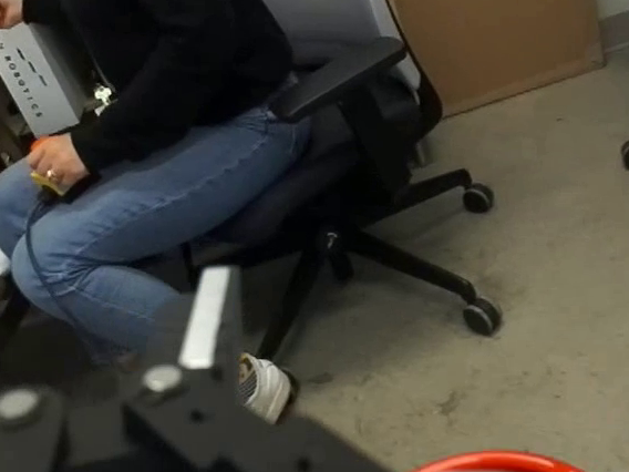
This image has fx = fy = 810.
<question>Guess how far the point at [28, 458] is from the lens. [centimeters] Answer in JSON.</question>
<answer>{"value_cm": 9.6}</answer>
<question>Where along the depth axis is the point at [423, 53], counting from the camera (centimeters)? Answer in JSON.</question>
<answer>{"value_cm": 233.4}</answer>
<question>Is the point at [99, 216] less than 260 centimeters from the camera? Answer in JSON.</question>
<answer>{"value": true}</answer>
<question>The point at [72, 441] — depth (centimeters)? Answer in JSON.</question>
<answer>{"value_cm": 10.3}</answer>
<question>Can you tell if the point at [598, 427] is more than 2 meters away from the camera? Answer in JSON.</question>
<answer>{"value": false}</answer>
